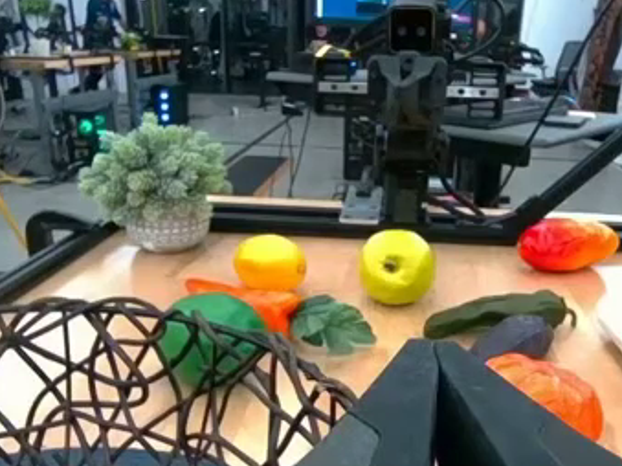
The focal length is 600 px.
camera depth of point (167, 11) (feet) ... 19
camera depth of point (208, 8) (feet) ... 19
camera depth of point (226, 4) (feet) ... 19
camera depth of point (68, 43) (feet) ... 17
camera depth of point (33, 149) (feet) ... 16
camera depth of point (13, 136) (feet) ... 16
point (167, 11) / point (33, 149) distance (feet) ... 6
